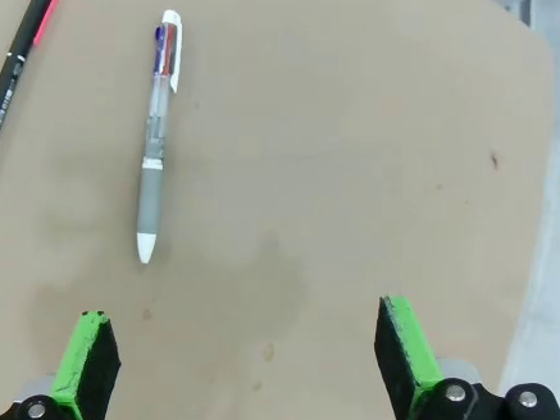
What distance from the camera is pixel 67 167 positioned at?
0.230 m

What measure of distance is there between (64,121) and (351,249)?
0.618 ft

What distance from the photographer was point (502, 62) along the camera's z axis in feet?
1.140

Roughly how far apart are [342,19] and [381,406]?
267 millimetres

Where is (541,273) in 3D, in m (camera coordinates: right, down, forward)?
(0.841, 0.201, 1.321)

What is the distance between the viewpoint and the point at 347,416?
296 millimetres

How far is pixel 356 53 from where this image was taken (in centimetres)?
29.4

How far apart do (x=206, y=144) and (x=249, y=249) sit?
2.56 inches

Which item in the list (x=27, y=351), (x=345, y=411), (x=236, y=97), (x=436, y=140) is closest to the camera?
(x=27, y=351)

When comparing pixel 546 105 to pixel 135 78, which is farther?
pixel 546 105

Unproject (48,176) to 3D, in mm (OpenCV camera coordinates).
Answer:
(-123, -18, 226)

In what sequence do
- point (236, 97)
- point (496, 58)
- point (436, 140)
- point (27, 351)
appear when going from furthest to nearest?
point (496, 58) > point (436, 140) > point (236, 97) > point (27, 351)

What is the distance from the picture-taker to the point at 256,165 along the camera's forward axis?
269 millimetres

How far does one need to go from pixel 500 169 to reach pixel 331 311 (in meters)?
0.182

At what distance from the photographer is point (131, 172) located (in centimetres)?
24.3

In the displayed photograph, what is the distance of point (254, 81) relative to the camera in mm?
268

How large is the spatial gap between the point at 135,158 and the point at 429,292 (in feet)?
0.718

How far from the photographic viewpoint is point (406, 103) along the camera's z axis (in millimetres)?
309

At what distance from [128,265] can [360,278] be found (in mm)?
146

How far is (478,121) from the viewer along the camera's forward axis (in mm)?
335

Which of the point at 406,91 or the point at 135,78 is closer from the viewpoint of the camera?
the point at 135,78

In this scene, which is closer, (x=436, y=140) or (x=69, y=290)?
(x=69, y=290)

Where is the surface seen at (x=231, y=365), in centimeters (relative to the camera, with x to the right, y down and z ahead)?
(-2.8, 9.3, 26.5)
